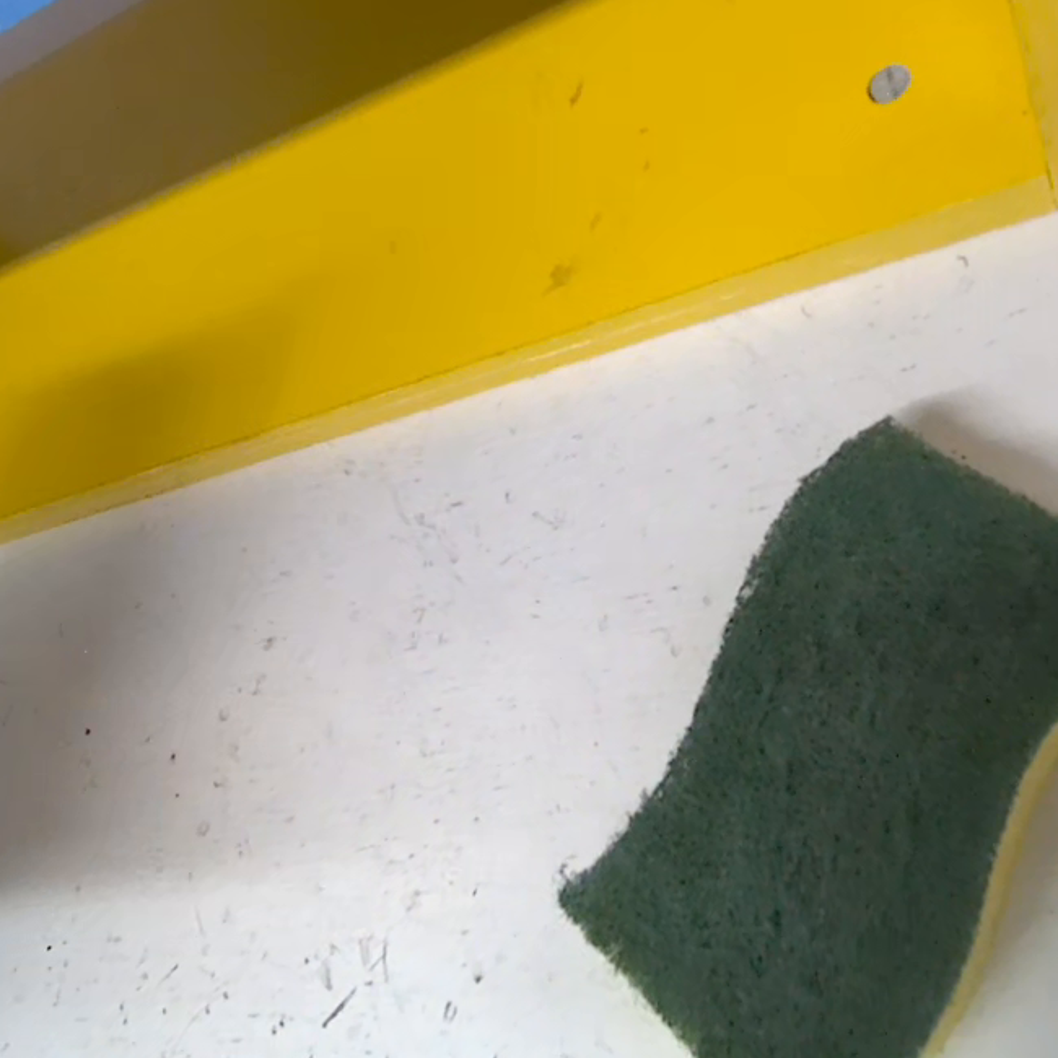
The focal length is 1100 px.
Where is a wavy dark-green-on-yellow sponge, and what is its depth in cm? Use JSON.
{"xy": [938, 624], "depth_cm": 19.6}
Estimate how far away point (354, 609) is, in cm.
29.1
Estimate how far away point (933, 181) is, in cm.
23.8
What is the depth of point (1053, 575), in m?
0.19
